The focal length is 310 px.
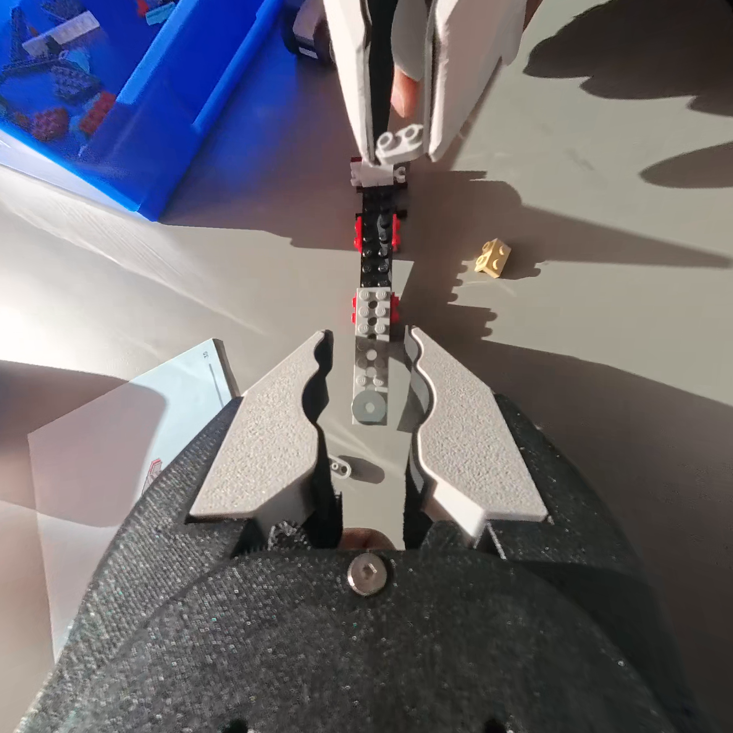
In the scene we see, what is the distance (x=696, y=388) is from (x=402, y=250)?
14.3cm

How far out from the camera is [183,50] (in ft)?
0.524

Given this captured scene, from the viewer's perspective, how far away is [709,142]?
0.147 meters

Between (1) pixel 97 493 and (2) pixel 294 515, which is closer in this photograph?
(2) pixel 294 515

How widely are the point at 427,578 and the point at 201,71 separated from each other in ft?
0.829

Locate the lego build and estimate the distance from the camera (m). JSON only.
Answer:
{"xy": [375, 277], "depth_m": 0.152}

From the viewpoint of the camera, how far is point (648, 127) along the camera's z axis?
0.154 metres

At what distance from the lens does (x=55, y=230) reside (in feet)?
0.702

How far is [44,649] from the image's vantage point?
0.153 metres

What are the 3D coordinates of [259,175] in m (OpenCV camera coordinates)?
(-0.067, -0.120, 0.193)

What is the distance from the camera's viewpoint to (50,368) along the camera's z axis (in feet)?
0.622

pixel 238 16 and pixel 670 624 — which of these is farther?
pixel 238 16

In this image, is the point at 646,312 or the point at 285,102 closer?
the point at 646,312

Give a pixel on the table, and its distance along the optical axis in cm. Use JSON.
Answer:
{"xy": [119, 285], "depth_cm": 19.4}

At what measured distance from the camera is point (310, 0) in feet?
0.607

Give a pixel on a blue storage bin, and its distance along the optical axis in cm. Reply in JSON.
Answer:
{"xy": [131, 79], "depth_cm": 15.4}

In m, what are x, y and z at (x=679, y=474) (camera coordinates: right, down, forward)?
(0.125, 0.043, 0.123)

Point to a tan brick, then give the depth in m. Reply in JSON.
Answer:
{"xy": [491, 260], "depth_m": 0.147}

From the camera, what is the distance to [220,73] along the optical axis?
0.180 metres

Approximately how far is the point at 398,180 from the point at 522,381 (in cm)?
11.9

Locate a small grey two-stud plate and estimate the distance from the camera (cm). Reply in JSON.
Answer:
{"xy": [398, 144], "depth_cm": 8.9}

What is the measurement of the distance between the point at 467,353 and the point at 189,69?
21.1 centimetres
